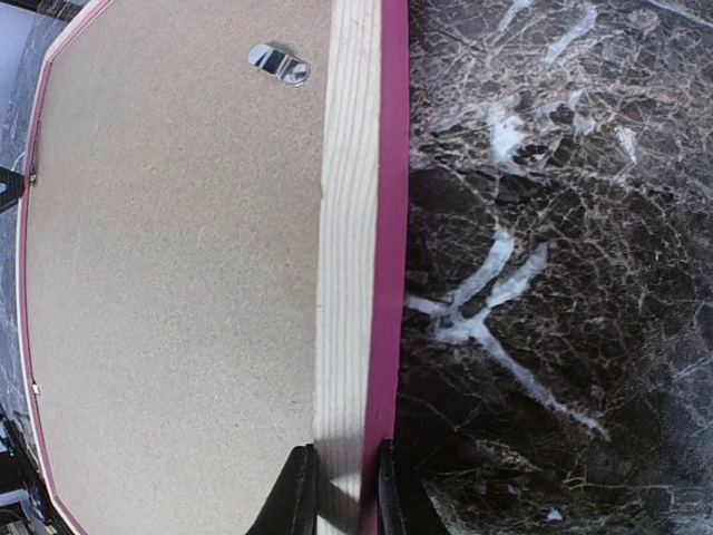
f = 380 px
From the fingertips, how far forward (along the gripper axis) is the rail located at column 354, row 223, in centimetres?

Ignoring sideways offset, the rail located at column 354, row 223 is ahead of the fingertips along the gripper's axis by 1.6 cm.

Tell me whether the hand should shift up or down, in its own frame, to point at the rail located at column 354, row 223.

In the gripper frame, the vertical direction toward the rail located at column 354, row 223 is up.

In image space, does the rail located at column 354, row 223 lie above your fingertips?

Yes.

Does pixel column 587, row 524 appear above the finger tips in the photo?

No.

